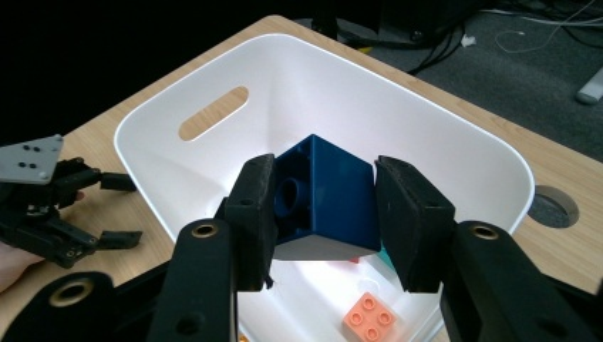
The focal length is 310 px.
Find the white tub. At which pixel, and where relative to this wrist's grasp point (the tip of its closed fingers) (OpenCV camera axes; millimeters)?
(455,143), offset (100, -28, 102)

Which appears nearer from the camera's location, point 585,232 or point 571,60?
point 585,232

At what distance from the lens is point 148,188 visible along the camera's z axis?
22.7 centimetres

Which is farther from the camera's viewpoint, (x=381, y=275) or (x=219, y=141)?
(x=219, y=141)

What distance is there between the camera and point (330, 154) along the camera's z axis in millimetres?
105

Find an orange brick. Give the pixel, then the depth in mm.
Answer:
[367,314], 255 mm

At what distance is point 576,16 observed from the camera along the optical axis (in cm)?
151.1

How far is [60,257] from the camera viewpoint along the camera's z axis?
28.6cm

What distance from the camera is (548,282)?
5.5cm

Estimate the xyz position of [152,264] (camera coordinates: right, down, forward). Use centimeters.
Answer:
(-16.0, 10.0, 33.4)

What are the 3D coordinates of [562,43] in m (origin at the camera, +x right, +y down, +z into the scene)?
(1.226, -0.599, 1.431)

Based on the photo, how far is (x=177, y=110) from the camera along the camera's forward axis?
281mm

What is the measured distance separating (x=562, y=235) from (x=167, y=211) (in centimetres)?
35.7

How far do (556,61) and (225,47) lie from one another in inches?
60.45

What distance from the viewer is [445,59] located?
146.9 cm

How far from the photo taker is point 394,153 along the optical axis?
10.85 inches

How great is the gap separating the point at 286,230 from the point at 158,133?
223mm

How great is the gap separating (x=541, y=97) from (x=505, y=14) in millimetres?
636

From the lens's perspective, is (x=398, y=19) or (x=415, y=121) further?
(x=398, y=19)
